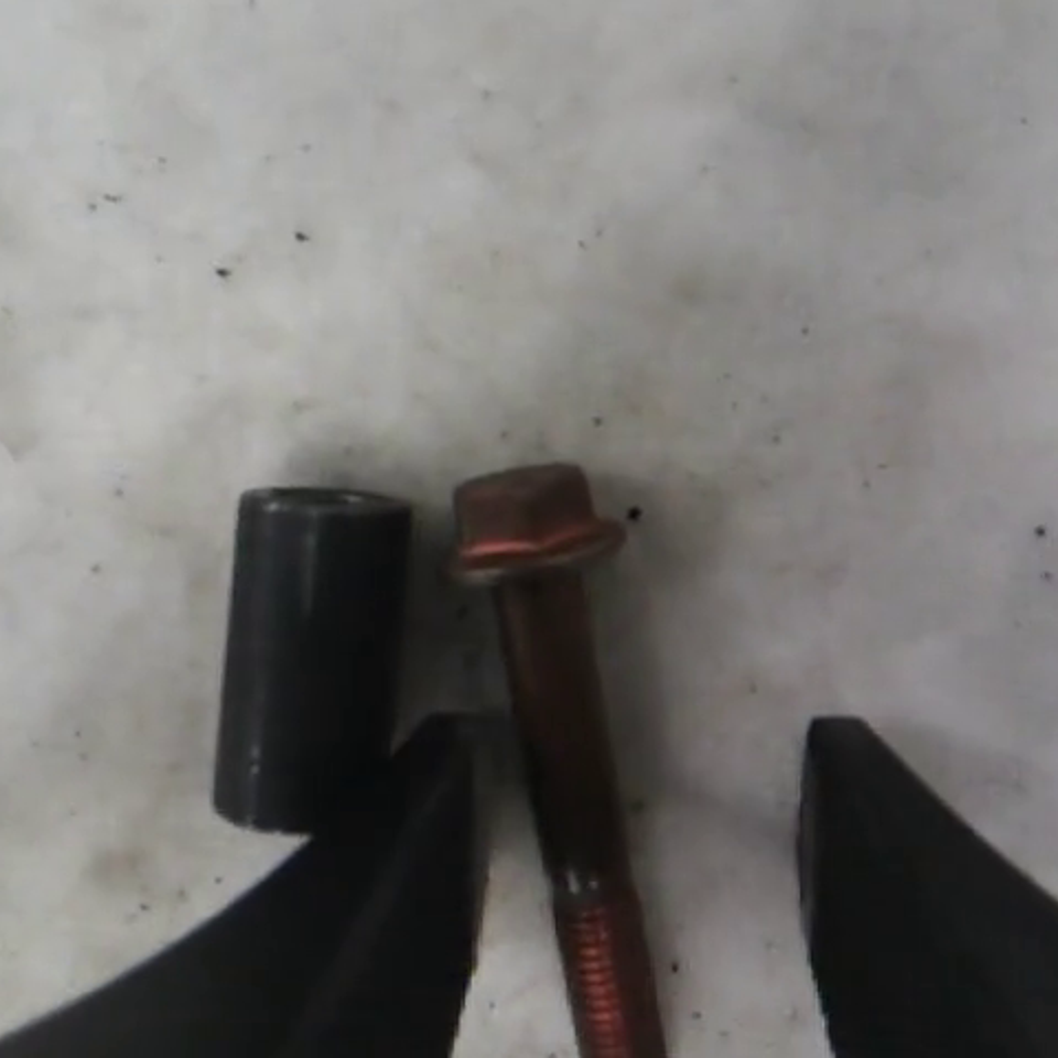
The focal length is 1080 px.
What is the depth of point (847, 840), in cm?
9.7
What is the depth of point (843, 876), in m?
0.099
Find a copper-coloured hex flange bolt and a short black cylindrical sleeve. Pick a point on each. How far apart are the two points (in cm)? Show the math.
Copper-coloured hex flange bolt: pixel (547, 662), depth ≈ 11.3 cm
Short black cylindrical sleeve: pixel (316, 653), depth ≈ 10.9 cm
Difference in the image plane ≈ 2.3 cm
Depth difference = 11.3 − 10.9 = 0.4 cm
Total distance = √(difference in the image plane² + depth difference²) = √(2.3² + 0.4²) = 2.3 cm
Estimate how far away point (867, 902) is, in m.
0.092
